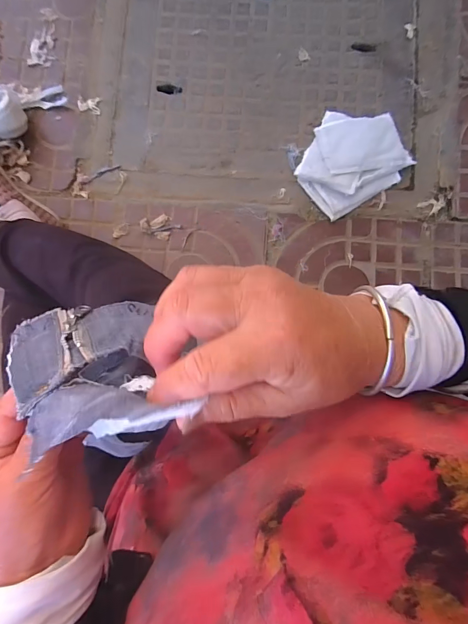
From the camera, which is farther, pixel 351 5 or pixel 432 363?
pixel 351 5

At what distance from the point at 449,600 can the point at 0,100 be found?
895mm

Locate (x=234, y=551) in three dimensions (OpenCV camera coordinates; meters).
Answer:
(0.000, 0.124, 0.178)

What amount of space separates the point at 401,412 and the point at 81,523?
0.679 ft

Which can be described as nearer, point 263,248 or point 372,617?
point 372,617

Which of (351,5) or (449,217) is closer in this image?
(449,217)

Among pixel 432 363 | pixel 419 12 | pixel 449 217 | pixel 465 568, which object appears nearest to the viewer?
pixel 465 568

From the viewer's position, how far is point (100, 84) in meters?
0.738

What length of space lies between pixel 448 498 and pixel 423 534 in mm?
23

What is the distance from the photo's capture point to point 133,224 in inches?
27.10

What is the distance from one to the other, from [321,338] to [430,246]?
23.75 inches

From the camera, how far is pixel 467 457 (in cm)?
16.3

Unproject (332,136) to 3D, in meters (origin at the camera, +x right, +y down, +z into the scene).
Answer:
(0.189, -0.338, 0.660)

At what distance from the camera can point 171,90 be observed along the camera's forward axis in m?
0.736

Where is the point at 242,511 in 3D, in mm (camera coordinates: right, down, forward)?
(5, 114, 197)

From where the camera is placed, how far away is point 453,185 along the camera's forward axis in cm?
65.3

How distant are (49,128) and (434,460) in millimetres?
865

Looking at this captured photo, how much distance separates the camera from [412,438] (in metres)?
0.175

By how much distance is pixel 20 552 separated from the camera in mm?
179

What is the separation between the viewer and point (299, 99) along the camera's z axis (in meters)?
0.717

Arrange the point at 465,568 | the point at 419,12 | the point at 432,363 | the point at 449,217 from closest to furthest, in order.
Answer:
the point at 465,568, the point at 432,363, the point at 449,217, the point at 419,12

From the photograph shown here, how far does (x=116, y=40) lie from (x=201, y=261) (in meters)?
0.541

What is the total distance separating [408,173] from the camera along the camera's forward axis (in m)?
0.674
